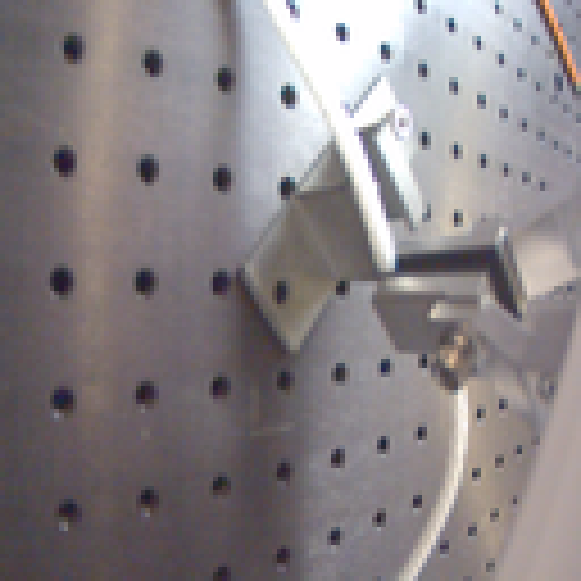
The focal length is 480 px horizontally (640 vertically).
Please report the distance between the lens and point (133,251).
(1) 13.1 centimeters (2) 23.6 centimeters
(1)
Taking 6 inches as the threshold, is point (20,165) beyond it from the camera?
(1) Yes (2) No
(2)
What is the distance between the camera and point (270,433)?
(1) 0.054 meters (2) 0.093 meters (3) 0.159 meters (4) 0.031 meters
(3)
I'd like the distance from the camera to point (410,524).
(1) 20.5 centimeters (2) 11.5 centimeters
(1)
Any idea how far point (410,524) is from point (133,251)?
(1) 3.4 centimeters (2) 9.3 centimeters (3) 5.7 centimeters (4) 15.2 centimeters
(4)
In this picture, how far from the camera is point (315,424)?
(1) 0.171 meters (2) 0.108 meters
(1)
